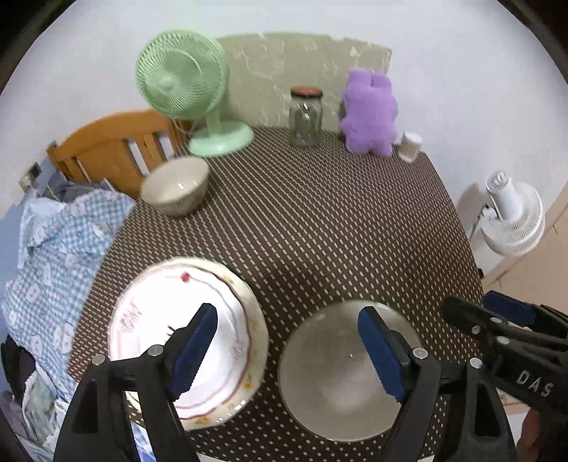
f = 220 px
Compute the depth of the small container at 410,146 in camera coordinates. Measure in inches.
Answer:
17.1 in
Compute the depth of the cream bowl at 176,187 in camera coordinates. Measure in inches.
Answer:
14.0 in
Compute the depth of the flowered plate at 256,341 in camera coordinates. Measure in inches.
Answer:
8.0 in
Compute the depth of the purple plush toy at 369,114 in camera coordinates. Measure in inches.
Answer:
15.7 in
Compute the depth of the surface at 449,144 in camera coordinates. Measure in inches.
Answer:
18.8 in
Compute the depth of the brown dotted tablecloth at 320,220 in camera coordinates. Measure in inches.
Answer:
13.8 in
